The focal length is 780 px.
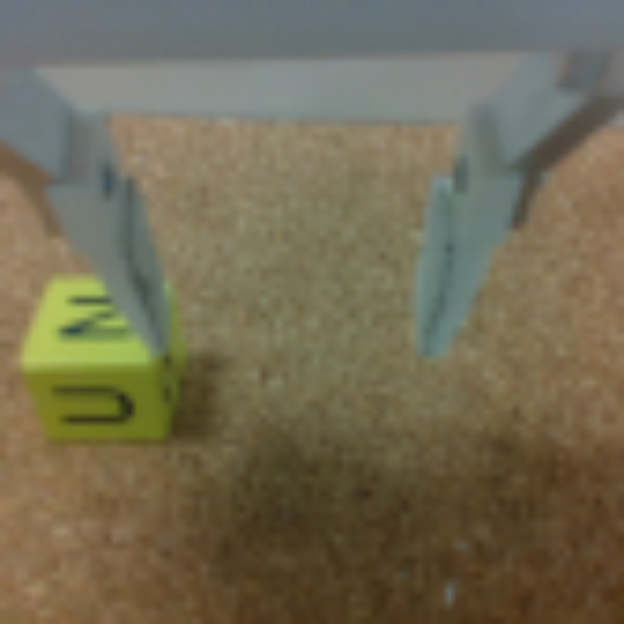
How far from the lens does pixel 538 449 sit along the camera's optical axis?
227 millimetres

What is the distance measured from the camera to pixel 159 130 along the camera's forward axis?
1.130ft

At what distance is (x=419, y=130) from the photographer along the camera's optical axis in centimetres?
34.2

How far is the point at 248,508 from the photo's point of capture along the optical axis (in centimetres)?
21.4

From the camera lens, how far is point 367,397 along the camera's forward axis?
0.241 m

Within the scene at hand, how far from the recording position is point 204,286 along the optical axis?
27.6cm

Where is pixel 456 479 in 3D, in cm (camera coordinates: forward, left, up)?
(22.0, -3.9, -4.7)

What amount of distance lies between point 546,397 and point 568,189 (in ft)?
0.355

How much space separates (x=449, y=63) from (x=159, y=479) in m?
0.216

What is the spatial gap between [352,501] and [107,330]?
0.269 ft

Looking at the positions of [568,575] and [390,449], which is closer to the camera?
[568,575]

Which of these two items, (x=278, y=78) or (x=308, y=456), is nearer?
(x=308, y=456)

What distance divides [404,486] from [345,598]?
0.036 metres

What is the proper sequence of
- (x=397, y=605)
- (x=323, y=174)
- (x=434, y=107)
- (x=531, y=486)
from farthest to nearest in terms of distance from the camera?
(x=434, y=107) → (x=323, y=174) → (x=531, y=486) → (x=397, y=605)

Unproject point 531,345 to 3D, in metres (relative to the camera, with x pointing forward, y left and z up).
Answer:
(0.255, -0.069, -0.011)

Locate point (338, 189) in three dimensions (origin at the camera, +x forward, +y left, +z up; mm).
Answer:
(314, -7, 50)

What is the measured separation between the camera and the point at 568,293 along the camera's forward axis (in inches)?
10.69

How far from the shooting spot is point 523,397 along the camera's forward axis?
0.240 m

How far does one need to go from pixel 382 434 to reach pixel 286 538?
4.3 centimetres

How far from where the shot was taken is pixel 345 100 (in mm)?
345

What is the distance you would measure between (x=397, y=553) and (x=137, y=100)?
239 millimetres

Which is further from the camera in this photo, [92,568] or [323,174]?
[323,174]

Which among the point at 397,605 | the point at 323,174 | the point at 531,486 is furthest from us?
the point at 323,174
